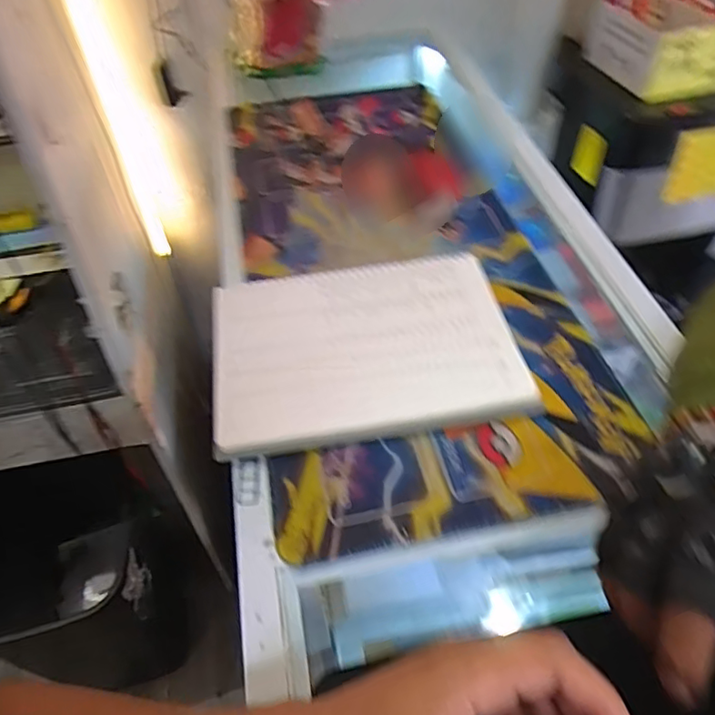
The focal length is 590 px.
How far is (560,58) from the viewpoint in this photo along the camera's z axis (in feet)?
3.222

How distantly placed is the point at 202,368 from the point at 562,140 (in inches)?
30.96

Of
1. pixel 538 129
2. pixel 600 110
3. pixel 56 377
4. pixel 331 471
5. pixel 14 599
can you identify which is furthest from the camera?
pixel 14 599

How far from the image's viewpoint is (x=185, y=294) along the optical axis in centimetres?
112.0

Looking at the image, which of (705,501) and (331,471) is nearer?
(705,501)

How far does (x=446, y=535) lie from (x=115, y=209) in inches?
31.54

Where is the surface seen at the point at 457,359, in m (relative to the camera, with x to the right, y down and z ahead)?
(0.086, 0.002, 0.505)

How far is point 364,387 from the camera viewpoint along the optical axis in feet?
1.596

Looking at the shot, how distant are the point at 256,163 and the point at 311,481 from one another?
0.427m

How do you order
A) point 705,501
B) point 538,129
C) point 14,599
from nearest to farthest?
point 705,501
point 538,129
point 14,599

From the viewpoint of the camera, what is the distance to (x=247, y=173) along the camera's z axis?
70.9cm

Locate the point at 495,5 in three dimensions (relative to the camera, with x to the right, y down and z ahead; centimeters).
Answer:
(20.2, -51.7, 85.9)

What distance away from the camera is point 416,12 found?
2.886 feet

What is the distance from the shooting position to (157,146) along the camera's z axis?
42.21 inches

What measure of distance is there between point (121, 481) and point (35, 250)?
0.584 m

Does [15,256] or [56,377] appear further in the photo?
[15,256]

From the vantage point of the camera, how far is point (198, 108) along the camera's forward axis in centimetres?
93.0

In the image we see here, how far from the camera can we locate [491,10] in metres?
0.866

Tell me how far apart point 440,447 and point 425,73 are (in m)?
0.807

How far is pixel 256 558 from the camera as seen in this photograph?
407mm

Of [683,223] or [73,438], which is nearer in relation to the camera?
[73,438]

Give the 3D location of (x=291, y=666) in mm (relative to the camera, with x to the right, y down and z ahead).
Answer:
(-41, 191, 362)
